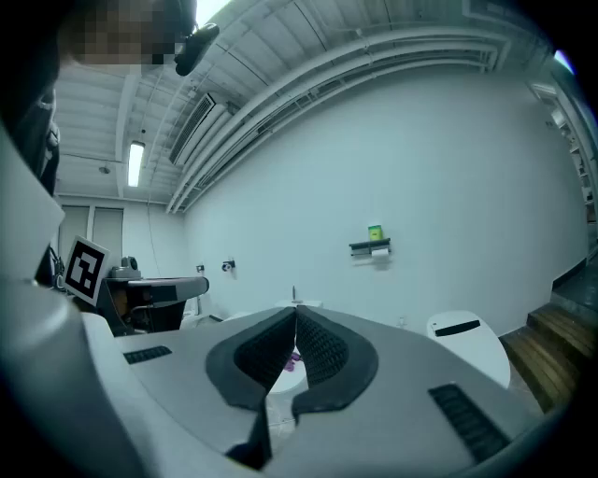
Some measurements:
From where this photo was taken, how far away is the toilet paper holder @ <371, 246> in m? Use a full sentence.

The camera sees the toilet paper holder @ <371, 246> at a depth of 1.00 m.

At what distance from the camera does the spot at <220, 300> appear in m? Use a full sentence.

In this image, the depth of the spot at <220, 300> is roughly 2.17 m.

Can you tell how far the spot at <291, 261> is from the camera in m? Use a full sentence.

The camera sees the spot at <291, 261> at a depth of 1.39 m.

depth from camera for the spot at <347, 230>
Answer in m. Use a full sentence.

The camera sees the spot at <347, 230> at a depth of 1.11 m.

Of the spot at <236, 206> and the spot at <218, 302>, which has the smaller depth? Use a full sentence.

Comparing the spot at <236, 206> with the spot at <218, 302>, the nearer to the camera is the spot at <236, 206>.

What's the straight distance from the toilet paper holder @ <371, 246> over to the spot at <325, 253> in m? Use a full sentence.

The 3D distance between the toilet paper holder @ <371, 246> and the spot at <325, 253> comes to 0.39 m.

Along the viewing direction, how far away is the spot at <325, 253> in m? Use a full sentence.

From where the picture was taken, the spot at <325, 253> is about 1.21 m away.

